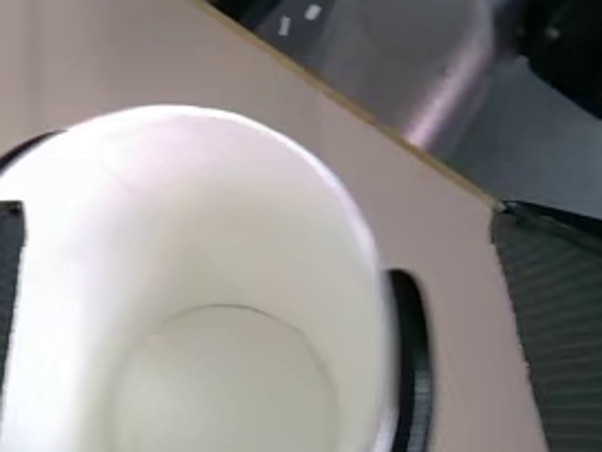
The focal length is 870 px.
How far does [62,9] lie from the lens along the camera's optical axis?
293mm

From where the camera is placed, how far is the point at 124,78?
28.8cm

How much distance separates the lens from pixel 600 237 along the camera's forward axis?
89 mm

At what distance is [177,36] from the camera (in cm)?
29.4

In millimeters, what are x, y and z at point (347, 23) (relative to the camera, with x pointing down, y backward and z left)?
(-101, -432, -22)

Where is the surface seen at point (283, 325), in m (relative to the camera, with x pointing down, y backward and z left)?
(0.024, -0.216, 0.005)

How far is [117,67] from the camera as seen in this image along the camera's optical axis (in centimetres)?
28.9

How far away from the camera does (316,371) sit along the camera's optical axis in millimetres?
216

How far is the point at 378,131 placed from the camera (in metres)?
0.291

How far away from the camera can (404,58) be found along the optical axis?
1.366ft

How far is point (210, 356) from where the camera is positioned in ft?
0.714

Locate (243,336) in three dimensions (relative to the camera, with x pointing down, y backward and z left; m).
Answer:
(0.027, -0.218, 0.015)
